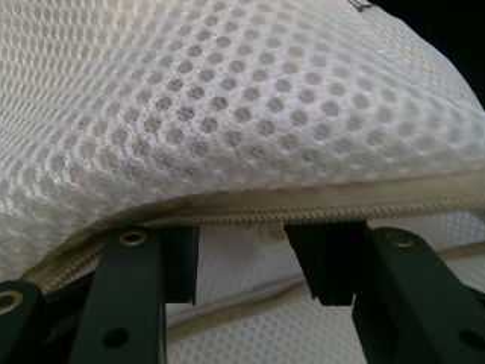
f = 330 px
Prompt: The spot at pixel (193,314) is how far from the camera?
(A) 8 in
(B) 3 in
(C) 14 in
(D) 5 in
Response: (D)

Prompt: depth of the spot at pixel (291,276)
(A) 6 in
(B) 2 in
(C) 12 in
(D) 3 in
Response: (A)

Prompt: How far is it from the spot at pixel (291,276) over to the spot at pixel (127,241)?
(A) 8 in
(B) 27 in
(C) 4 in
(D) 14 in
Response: (C)

